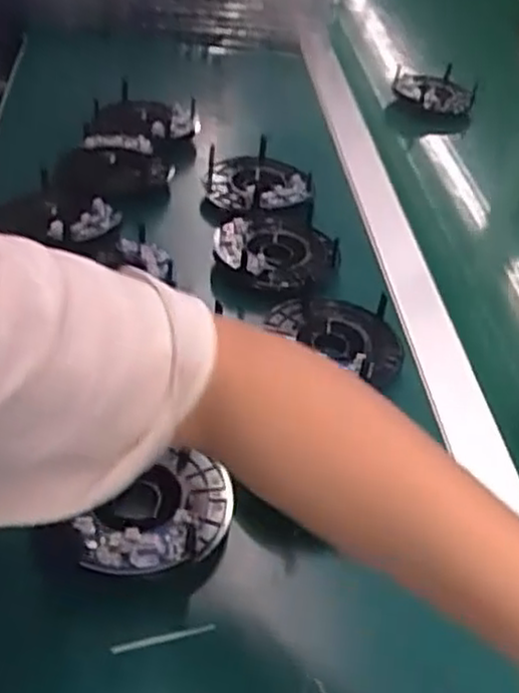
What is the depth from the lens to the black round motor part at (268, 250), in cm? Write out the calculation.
Edges: (213, 246), (338, 264)
Physical size across the view ≈ 10.2 cm
Apparent size = √((338 - 213)² + (264 - 246)²) = 126 px
Focal length ≈ 760 px
Distance = focal length · physical size / apparent size = 760 · 10.2 / 126 = 61.5 cm
